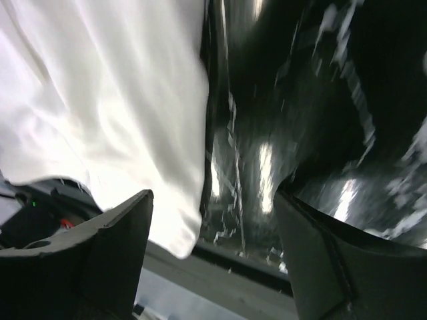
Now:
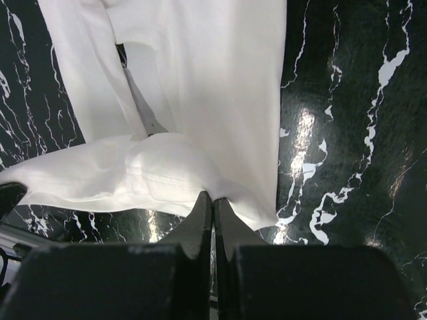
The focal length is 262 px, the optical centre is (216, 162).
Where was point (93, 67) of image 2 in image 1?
out of view
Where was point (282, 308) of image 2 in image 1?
on the gripper
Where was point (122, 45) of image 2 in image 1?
out of view
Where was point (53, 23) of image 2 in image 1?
out of view
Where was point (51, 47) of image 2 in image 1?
out of view
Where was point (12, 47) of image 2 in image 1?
out of view
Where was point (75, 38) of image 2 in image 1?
out of view
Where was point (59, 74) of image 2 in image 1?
out of view
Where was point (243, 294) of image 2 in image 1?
on the gripper
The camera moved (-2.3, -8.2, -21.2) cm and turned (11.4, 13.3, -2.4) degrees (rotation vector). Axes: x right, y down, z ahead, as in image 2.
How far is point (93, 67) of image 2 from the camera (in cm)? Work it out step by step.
Same point in image 1: out of view, so can't triangulate
Depth ≈ 27.3 cm
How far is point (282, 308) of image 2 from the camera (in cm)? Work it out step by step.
Same point in image 1: it moves with the camera, so can't triangulate
Depth ≈ 2.9 cm
